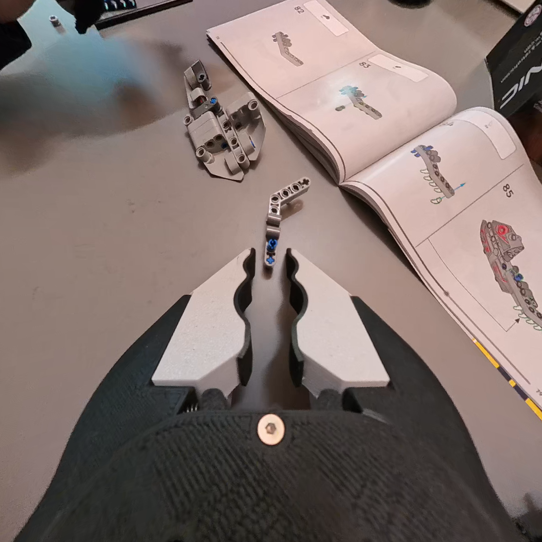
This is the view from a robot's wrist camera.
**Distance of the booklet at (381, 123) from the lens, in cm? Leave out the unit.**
17.0

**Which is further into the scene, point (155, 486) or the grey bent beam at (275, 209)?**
grey bent beam at (275, 209)

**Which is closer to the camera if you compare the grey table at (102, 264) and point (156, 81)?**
grey table at (102, 264)

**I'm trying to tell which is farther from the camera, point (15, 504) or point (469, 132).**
point (469, 132)

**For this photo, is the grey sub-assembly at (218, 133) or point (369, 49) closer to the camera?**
grey sub-assembly at (218, 133)

